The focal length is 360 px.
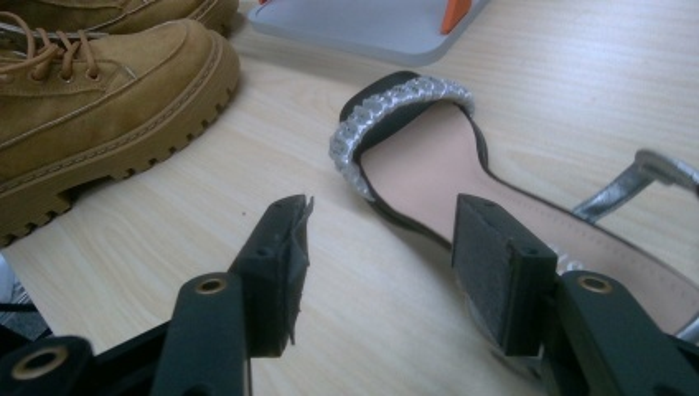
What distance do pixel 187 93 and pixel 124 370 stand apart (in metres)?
0.28

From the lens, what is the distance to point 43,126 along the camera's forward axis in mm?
263

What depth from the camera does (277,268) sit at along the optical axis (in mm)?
73

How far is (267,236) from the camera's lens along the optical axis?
3.18 inches

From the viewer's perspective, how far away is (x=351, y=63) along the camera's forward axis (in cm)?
32.2

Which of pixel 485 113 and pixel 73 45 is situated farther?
pixel 73 45

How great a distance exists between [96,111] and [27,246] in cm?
12.6

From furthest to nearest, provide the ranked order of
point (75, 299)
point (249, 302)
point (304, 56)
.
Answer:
1. point (304, 56)
2. point (75, 299)
3. point (249, 302)

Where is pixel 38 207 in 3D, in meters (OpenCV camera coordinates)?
(-0.249, 0.008, 0.286)

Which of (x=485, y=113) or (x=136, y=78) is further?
(x=136, y=78)

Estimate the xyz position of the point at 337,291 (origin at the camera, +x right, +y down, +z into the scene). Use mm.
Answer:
(-7, 53, 204)

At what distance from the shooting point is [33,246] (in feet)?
0.94

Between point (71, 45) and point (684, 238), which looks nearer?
point (684, 238)

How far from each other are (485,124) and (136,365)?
24.0 centimetres

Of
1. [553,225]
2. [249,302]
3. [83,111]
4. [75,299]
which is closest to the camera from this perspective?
[249,302]

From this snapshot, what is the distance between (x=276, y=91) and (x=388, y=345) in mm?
240

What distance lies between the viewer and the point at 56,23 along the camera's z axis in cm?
34.1

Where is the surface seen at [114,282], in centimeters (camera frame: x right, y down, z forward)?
(-16.1, 5.9, 24.5)

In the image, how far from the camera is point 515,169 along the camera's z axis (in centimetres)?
22.2

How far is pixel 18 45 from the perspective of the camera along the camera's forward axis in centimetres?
27.6

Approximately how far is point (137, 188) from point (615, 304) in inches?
12.75

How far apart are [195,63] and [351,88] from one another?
0.432ft

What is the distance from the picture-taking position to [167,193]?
284 mm
